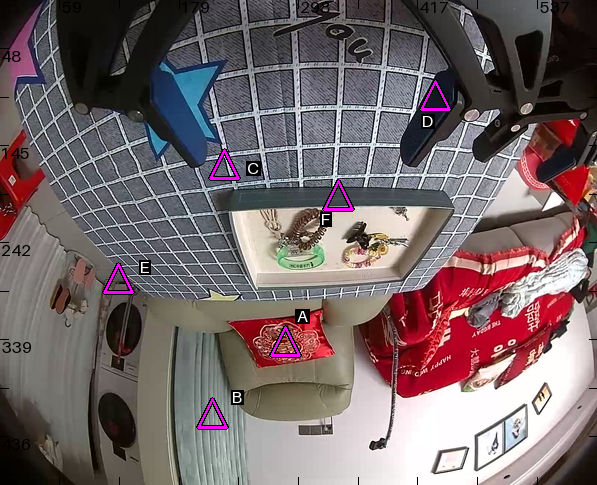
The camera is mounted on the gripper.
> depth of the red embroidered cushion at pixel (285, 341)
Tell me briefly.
It's roughly 94.6 centimeters from the lens.
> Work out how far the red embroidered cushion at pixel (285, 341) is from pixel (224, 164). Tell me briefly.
About 91.0 centimeters, straight-line.
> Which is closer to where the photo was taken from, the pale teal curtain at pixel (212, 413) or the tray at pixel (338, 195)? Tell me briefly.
The tray is closer to the camera.
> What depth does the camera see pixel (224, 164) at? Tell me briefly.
Pixel (224, 164) sits about 23.7 centimeters away.
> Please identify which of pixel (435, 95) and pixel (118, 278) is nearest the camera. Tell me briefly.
I'd say pixel (435, 95).
